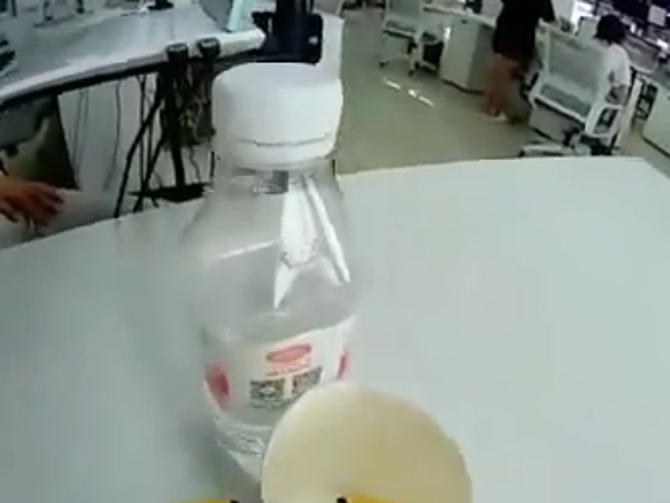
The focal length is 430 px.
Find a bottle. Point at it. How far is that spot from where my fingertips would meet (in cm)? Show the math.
Where the fingertips would meet: at (311, 482), depth ~ 12.8 cm
Bottle: at (267, 241), depth ~ 10.7 cm
Ahead = object depth - fingertip depth = 10.7 - 12.8 = -2.1 cm
Right of the fingertips ~ -1.3 cm
Down from the fingertips ~ -7.2 cm
Distance = sqrt(ahead**2 + right**2 + down**2) = sqrt((-2.1)**2 + (-1.3)**2 + (-7.2)**2) = 7.6 cm
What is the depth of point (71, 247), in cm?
32.5
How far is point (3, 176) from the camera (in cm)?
68.9
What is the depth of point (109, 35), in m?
0.342
